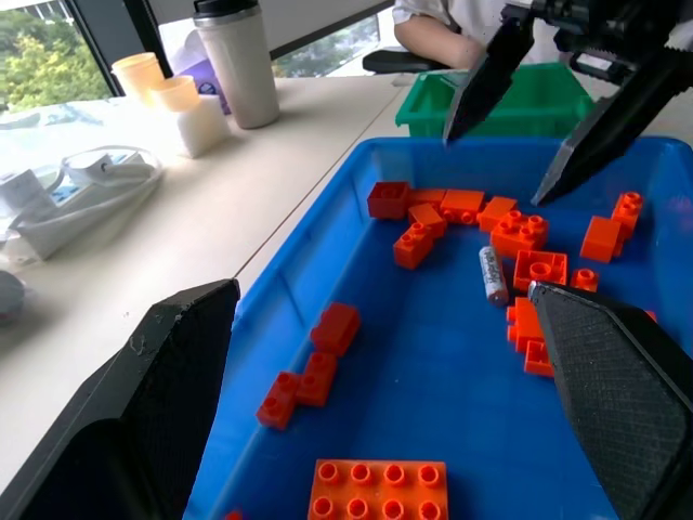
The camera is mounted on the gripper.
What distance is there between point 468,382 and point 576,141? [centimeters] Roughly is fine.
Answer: 13 cm
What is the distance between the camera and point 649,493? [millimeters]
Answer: 62 mm
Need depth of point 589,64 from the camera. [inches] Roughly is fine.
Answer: 9 in
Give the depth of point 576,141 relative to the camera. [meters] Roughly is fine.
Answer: 0.19 m
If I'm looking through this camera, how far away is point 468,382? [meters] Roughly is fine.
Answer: 0.23 m
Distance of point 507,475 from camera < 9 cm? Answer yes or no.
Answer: no
